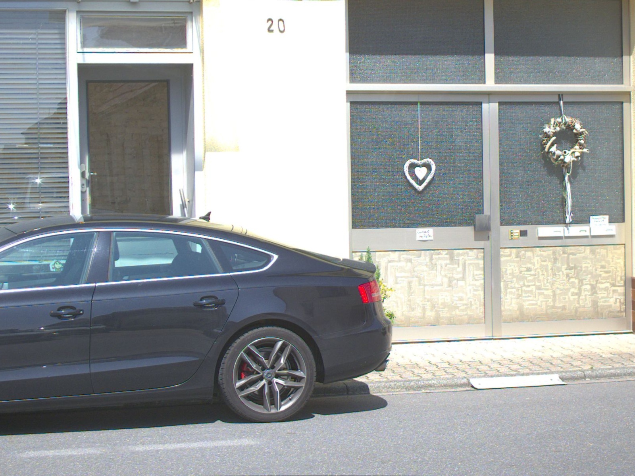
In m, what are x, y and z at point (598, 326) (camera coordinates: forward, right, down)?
(12.95, 2.67, 0.84)

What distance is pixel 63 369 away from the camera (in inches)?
337

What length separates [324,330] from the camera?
8946mm

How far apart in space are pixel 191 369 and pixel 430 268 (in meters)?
4.25

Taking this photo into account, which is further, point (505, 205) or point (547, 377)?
point (505, 205)

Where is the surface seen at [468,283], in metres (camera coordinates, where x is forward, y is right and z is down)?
(12.63, 1.40, 0.41)

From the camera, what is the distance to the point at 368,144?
12.3 m

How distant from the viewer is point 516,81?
1266 centimetres

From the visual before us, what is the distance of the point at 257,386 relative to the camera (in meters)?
8.92

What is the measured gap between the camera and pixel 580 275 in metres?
12.9

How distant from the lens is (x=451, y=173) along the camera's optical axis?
41.2 ft

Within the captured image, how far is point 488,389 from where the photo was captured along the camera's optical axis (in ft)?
35.4

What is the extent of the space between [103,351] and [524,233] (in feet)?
17.4

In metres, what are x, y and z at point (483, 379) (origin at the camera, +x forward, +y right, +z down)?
(11.09, 1.35, 1.14)

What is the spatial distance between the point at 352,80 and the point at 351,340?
11.7 ft

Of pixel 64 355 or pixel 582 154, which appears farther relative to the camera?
pixel 582 154

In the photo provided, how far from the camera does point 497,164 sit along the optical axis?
41.6 feet

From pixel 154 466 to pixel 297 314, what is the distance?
1.74 m

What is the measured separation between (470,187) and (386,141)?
91 centimetres

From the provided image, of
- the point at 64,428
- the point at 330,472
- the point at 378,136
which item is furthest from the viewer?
the point at 378,136

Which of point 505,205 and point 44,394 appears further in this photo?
point 505,205

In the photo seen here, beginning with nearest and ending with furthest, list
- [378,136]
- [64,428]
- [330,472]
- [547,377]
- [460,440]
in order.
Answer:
[330,472] → [460,440] → [64,428] → [547,377] → [378,136]

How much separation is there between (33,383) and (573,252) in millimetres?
6105
